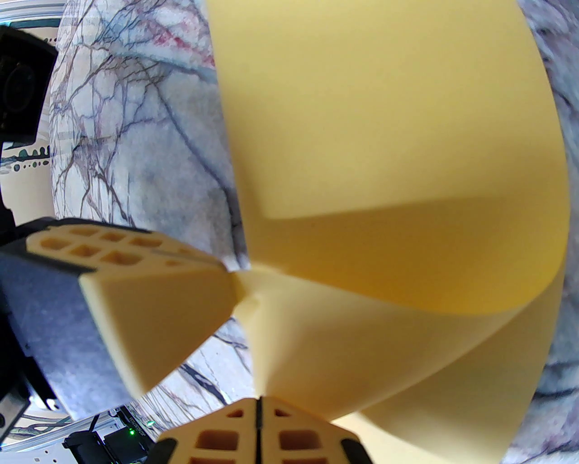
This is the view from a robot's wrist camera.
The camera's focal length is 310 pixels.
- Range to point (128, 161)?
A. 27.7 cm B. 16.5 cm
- B
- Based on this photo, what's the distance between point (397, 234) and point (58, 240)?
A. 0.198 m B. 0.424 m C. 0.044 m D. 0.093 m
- D
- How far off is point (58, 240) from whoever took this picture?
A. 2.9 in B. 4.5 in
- A
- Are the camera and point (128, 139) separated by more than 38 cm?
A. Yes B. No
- B
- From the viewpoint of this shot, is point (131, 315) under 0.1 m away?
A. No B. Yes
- B
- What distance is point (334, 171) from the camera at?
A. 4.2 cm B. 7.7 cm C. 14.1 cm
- B
